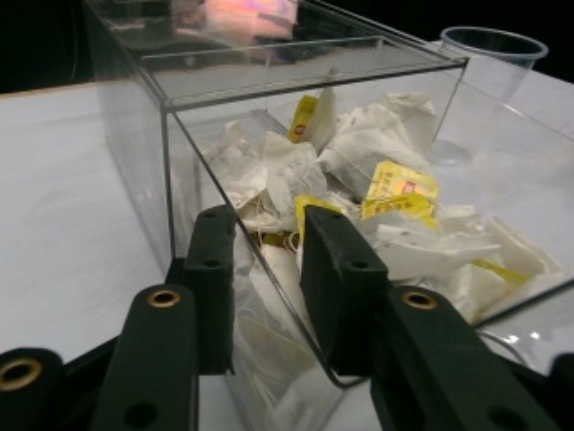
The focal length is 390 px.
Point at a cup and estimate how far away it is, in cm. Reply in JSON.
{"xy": [506, 67], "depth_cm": 26.7}
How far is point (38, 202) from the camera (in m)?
0.270
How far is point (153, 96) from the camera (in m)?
0.131
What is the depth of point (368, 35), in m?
0.237
